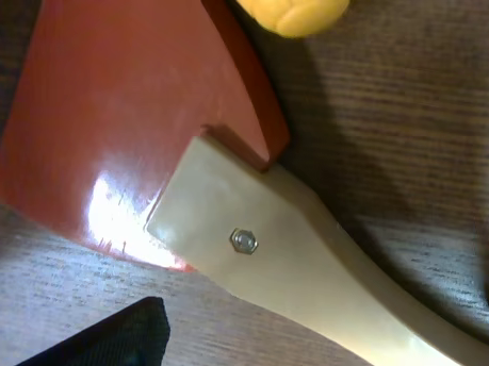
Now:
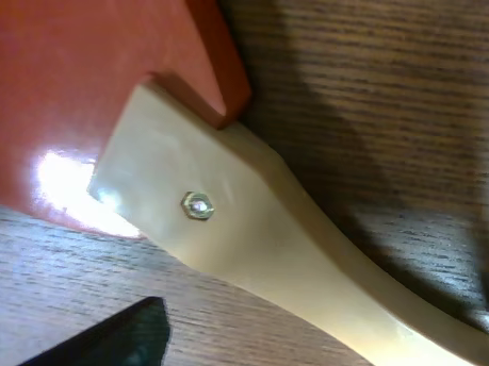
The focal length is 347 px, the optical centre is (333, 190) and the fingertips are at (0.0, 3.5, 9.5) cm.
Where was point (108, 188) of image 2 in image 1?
[164, 226]
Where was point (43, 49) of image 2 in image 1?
[114, 107]
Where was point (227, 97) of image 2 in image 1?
[270, 145]
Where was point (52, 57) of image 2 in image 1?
[121, 114]
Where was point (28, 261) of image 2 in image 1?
[80, 285]
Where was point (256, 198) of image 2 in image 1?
[296, 232]
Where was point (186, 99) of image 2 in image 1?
[236, 147]
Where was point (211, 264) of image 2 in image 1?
[255, 294]
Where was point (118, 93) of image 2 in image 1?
[177, 143]
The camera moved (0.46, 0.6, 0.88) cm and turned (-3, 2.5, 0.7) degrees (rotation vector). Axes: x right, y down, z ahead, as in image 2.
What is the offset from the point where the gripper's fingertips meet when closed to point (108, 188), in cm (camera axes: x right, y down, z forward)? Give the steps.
Match in image 1: (164, 226)
Lens distortion: small
Corrected for the turn = (164, 226) rotated by (3, -2.5, -0.7) degrees = (146, 211)
Shift in x = 146 - 108 = 38 px
Pixels from centre = 146 - 333 = -187 px
Depth = (focal length * move right - pixels from centre * move ahead) / shift = (347 * 0.46 - (-187) * 0.88) / 38 = (159.62 - (-164.56)) / 38 = 324.18 / 38 = 8.5 cm
Right of the camera = (x - centre x) * depth / focal length = (108 - 333) * 8.5 / 347 = -5.5 cm
Down from the camera = (y - centre y) * depth / focal length = (188 - 190) * 8.5 / 347 = 0.0 cm
Offset = (right, down, depth) - fingertips = (-5.5, 0.0, 8.5) - (0.0, 3.5, 9.5) = (-5.5, -3.5, -1.0) cm
Between the fingers? no
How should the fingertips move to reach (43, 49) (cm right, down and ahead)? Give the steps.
Match in image 1: (114, 107)
Lens distortion: small
Corrected for the turn = (114, 107) rotated by (3, -2.5, -0.7) degrees = (88, 88)
Shift in x = 88 - 43 = 45 px
Pixels from centre = 88 - 333 = -245 px
Depth = (focal length * move right - pixels from centre * move ahead) / shift = (347 * 0.46 - (-245) * 0.88) / 45 = (159.62 - (-215.6)) / 45 = 375.22 / 45 = 8.3 cm
Right of the camera = (x - centre x) * depth / focal length = (43 - 333) * 8.3 / 347 = -6.9 cm
Down from the camera = (y - centre y) * depth / focal length = (49 - 190) * 8.3 / 347 = -3.4 cm
Offset = (right, down, depth) - fingertips = (-6.9, -3.4, 8.3) - (0.0, 3.5, 9.5) = (-6.9, -6.9, -1.2) cm
Between the fingers? no
